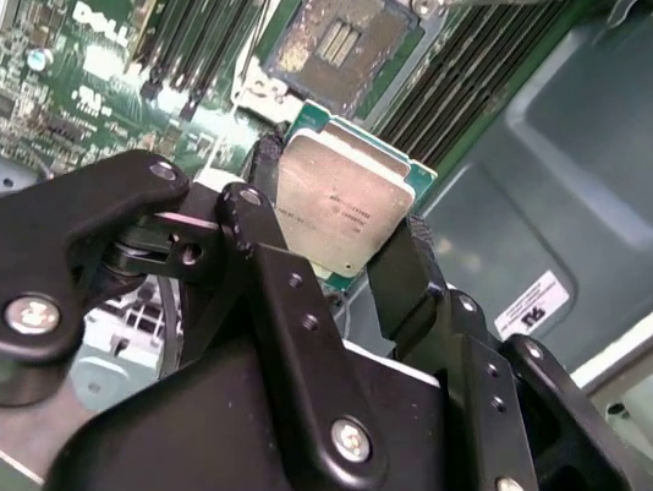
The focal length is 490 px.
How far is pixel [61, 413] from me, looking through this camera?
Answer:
Estimated at 61 millimetres.
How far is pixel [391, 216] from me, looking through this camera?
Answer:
Estimated at 149 millimetres.
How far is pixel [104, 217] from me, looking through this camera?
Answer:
Estimated at 83 millimetres.
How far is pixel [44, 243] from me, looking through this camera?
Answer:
Estimated at 70 millimetres.
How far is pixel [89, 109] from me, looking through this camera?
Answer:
Estimated at 239 millimetres.
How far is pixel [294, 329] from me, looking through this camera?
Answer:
Estimated at 76 millimetres.
